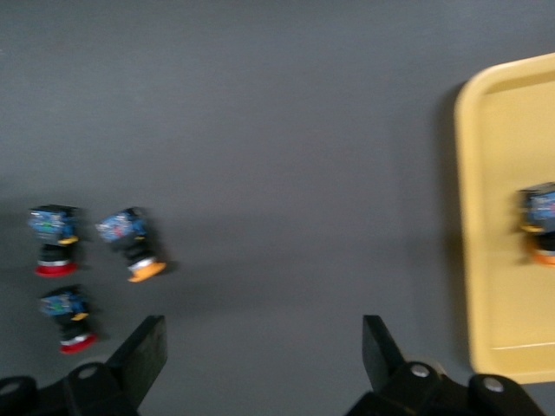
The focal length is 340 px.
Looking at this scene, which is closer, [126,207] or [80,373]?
[80,373]

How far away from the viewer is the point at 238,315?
40.8cm

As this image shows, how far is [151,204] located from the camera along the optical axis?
38.2 cm

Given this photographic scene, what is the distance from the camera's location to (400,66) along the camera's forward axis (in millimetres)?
319

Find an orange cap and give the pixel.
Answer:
(542,224)

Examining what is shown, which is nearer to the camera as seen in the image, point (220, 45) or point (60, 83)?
point (220, 45)

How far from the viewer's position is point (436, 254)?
0.364 meters

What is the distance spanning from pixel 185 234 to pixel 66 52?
22.7 centimetres

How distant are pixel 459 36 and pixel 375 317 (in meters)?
0.291

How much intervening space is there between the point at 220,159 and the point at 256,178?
0.143 ft

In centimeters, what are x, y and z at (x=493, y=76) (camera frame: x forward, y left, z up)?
(28.4, -18.3, 11.3)

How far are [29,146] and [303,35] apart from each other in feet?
1.070

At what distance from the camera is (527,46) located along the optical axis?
0.305 meters

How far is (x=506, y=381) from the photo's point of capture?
0.095 m

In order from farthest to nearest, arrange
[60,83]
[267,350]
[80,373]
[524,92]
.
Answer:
[267,350] > [60,83] > [524,92] > [80,373]

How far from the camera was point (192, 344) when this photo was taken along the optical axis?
42.5cm

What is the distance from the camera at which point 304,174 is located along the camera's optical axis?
0.356 m

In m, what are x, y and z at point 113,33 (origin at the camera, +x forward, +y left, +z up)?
(0.336, 0.169, 0.178)
